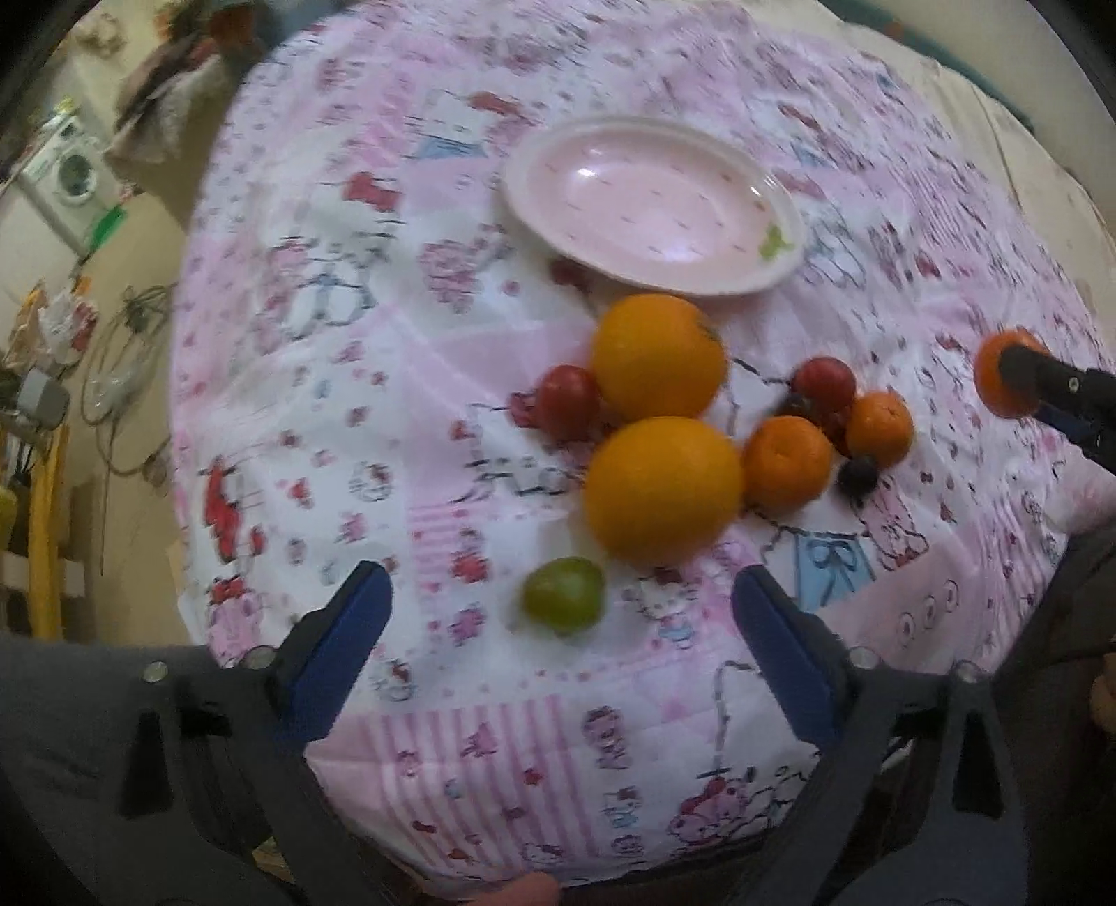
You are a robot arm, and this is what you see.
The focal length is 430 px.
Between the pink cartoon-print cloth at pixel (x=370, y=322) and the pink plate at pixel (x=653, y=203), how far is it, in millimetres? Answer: About 202 mm
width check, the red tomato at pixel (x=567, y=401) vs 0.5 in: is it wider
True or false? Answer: True
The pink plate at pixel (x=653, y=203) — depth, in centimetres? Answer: About 25.9 cm
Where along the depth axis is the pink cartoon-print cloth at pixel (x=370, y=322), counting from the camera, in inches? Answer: About 7.6 in
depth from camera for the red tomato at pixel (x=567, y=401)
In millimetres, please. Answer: About 181 mm
